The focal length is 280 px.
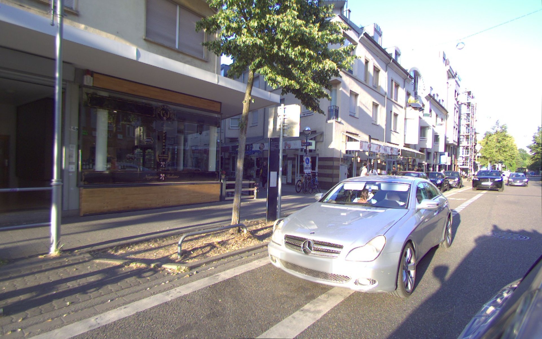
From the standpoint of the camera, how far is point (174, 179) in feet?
29.9

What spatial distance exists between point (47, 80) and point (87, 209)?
314 cm

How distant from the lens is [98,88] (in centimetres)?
739

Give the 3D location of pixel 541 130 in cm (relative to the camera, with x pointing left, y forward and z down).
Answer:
(-5852, 5994, -736)

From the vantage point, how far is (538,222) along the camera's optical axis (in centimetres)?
786

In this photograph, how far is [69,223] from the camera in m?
6.41

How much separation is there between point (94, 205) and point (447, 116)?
164 ft

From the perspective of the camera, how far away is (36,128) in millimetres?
9160

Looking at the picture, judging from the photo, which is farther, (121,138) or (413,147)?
(413,147)

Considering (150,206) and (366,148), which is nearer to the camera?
(150,206)

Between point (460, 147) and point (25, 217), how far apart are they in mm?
65061

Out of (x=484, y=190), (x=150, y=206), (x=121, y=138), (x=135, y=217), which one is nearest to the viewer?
(x=135, y=217)

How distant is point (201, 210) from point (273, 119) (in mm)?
3683

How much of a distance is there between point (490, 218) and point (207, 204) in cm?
897

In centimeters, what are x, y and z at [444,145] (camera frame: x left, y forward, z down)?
(-2481, 3921, -275)

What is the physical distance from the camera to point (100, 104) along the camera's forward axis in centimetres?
749

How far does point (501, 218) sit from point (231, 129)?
909 inches

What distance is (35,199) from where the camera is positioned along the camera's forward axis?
8.51 meters

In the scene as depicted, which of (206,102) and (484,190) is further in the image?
(484,190)

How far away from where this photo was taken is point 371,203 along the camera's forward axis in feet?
17.1

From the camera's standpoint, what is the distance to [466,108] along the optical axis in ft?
179

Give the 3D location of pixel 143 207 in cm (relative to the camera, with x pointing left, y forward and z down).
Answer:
(369, 838, 118)

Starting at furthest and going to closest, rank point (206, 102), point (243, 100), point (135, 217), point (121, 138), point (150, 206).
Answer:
point (121, 138) → point (206, 102) → point (150, 206) → point (135, 217) → point (243, 100)
